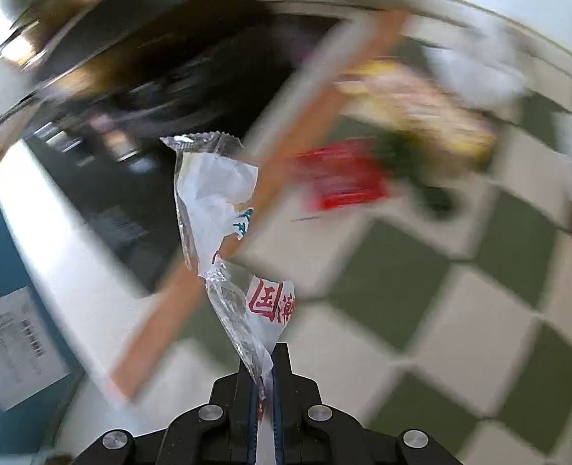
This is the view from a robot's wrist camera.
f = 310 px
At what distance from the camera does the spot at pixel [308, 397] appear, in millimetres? 81 mm or so.
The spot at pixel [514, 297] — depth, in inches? Estimated at 6.8 in.
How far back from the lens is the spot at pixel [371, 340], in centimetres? Its depth is about 18.9 cm.
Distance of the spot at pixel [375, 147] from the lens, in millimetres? The spot at pixel [375, 147] sits about 246 mm away.
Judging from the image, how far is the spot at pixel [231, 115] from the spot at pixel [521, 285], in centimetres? Just about 29.1 cm.
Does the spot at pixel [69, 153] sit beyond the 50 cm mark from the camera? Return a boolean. False
